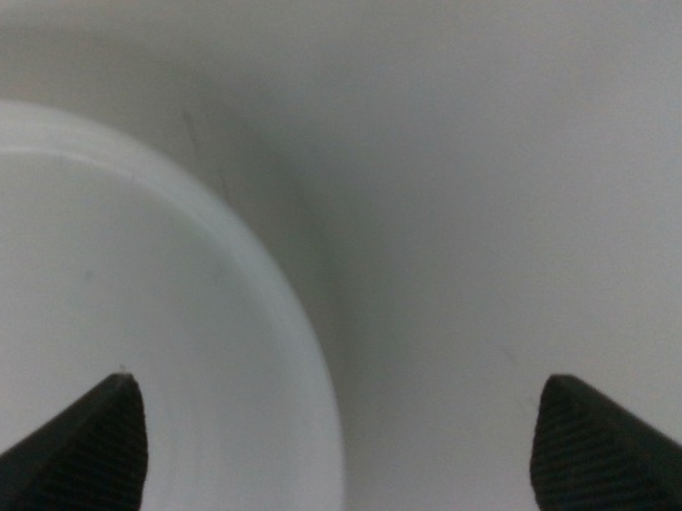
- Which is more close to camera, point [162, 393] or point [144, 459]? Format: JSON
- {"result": "point [144, 459]"}
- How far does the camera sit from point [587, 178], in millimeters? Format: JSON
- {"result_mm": 174}
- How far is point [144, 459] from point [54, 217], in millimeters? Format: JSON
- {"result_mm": 86}
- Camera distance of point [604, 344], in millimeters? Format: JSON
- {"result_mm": 182}
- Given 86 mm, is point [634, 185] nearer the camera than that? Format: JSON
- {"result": false}
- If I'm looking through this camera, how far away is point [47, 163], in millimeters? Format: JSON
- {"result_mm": 171}
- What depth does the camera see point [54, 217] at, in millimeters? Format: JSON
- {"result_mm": 173}
